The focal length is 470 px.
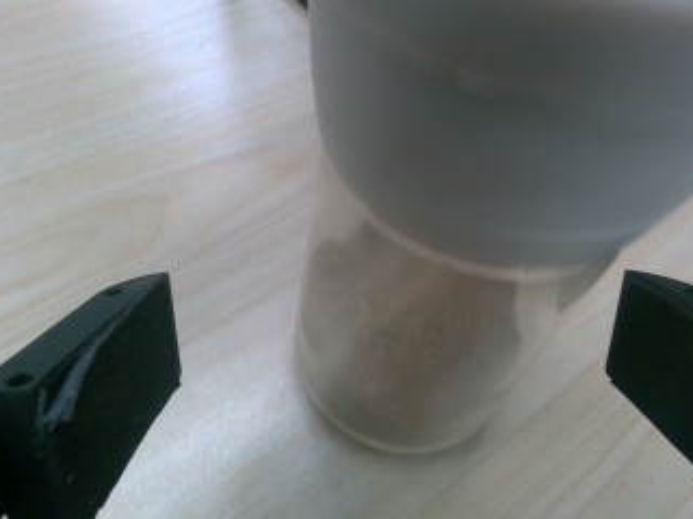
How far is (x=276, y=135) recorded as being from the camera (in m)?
0.238

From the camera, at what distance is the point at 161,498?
151mm

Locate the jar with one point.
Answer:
(408, 347)

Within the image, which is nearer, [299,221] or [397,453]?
[397,453]

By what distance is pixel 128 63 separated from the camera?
0.260m

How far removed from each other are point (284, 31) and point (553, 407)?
9.93 inches

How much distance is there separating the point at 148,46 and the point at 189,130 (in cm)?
7.6

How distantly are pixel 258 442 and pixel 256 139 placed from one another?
144mm

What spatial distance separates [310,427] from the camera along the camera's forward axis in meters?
0.167

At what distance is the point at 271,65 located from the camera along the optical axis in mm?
267

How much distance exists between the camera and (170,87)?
25.2 centimetres

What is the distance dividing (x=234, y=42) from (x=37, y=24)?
0.378ft

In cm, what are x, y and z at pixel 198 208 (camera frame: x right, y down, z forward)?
(-6.6, -2.3, 21.0)

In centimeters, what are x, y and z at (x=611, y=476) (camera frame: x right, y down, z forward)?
(9.3, 7.7, 16.4)

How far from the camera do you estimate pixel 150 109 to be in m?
0.242

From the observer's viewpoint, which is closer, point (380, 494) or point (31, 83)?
point (380, 494)

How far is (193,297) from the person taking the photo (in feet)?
0.617

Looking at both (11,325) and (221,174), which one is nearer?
(11,325)
